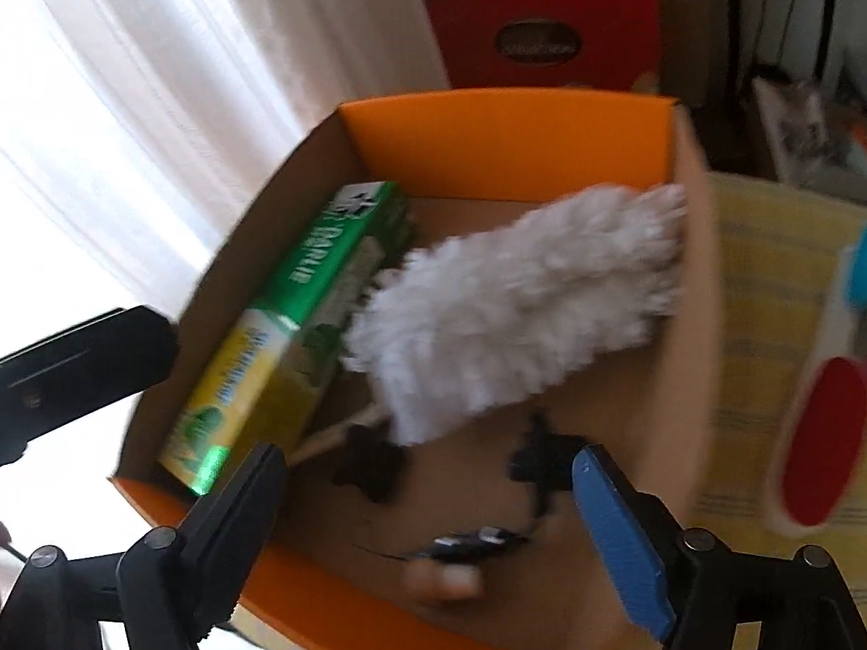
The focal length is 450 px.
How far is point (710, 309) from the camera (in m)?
0.14
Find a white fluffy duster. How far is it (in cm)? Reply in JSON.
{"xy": [514, 310], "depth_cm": 21.3}
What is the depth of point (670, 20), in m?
0.45
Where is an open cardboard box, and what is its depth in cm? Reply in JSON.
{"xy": [514, 143], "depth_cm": 27.0}
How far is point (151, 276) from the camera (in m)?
0.37
